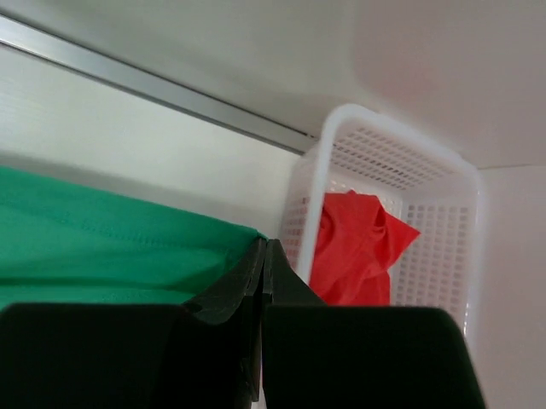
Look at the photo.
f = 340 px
<question>Measure how far pixel (x=335, y=175) and pixel (x=108, y=151) are from each other. (in metres) Digits only.</question>
<answer>0.261</answer>
<question>For this image, determine the depth of pixel (x=450, y=120). (in metres) Digits only.</question>
<answer>0.328</answer>
<question>Has pixel (x=243, y=279) got more than 0.2 metres of space between it and the camera?</question>
<answer>no</answer>
<question>Kindly provide the distance between pixel (x=260, y=132) and pixel (x=450, y=120). (in metres) Digits only.</question>
<answer>0.202</answer>
<question>Check the photo: how much farther is pixel (x=335, y=175) than pixel (x=108, y=151)? (in metres) Digits only.</question>
<answer>0.132</answer>
<question>distance from camera to pixel (x=519, y=190)? (in metres) Digits only.</question>
<answer>0.397</answer>
